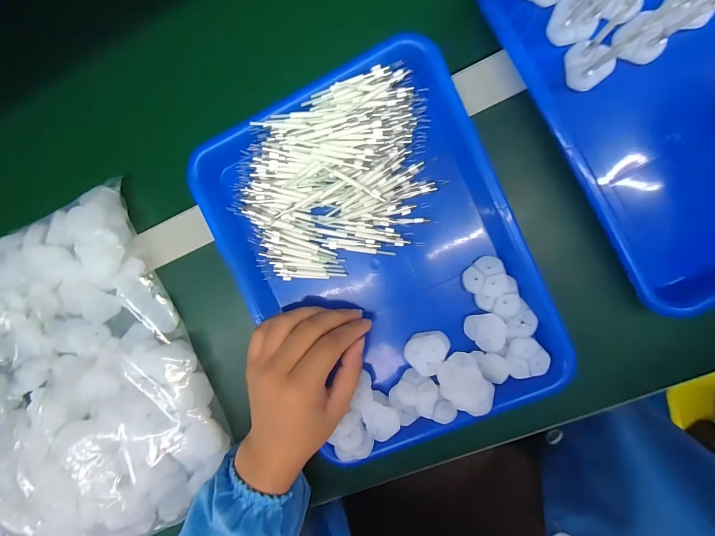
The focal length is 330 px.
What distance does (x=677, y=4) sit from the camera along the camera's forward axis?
0.849 ft

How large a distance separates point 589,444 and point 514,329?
131 millimetres

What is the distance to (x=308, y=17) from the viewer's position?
2.069 ft

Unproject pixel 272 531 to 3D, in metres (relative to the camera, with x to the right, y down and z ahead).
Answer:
(-0.070, 0.216, 0.273)

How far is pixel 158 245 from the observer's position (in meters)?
0.346

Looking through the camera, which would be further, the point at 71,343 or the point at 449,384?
the point at 71,343

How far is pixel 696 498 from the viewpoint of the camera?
240 millimetres

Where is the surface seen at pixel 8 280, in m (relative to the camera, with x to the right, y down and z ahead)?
(-0.361, 0.013, 0.346)

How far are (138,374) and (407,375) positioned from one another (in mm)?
267

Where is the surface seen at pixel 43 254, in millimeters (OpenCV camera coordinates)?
(-315, -14, 335)

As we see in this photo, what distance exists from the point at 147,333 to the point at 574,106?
0.518 meters

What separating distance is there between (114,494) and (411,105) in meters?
0.446

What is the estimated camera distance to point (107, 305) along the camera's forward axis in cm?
35.1

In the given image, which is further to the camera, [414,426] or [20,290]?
[20,290]

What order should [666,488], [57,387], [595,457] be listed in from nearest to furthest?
1. [666,488]
2. [595,457]
3. [57,387]

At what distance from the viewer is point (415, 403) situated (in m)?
0.300

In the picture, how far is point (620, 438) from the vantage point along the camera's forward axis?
0.982 feet

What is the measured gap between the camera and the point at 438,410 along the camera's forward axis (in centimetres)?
30.0

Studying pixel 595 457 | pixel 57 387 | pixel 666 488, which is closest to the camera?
pixel 666 488

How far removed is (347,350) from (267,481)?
12.7 cm

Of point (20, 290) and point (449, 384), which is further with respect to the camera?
point (20, 290)

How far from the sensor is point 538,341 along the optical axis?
298 millimetres

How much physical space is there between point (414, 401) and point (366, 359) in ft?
0.202
